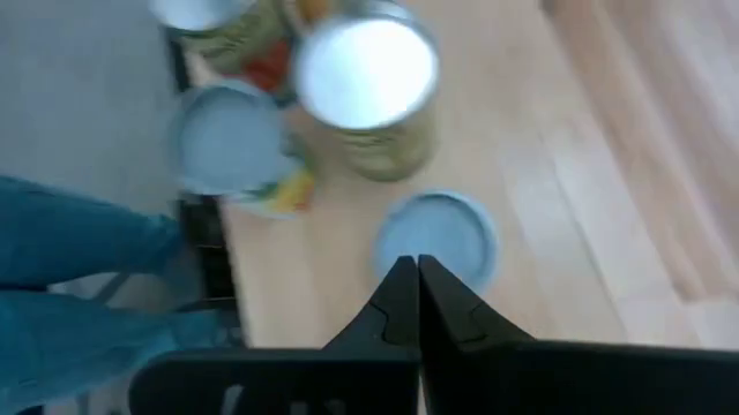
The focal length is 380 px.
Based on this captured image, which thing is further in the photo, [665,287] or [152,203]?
[152,203]

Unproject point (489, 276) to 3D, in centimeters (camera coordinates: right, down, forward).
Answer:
(7.8, 4.5, 25.1)

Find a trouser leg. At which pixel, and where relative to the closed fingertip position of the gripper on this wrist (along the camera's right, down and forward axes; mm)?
(81, 329), offset (-529, 195, 556)

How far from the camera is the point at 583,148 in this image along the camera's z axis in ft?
0.967

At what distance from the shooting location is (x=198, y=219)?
1.035 feet

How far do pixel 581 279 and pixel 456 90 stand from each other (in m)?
0.180

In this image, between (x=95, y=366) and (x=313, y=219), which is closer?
(x=313, y=219)

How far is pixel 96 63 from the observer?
1.373 metres

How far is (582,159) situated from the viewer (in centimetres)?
29.3

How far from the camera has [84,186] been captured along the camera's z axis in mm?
1275

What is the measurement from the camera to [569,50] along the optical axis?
1.020 ft

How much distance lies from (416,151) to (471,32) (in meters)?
0.165

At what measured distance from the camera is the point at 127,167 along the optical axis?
126.3cm

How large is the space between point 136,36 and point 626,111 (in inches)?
63.40

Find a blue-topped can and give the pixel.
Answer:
(437,235)

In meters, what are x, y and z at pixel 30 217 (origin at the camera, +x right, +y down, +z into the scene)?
(-0.536, 0.013, 0.585)

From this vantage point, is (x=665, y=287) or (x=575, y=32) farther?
(x=575, y=32)

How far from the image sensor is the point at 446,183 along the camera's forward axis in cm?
26.3

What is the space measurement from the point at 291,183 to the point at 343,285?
0.258 feet
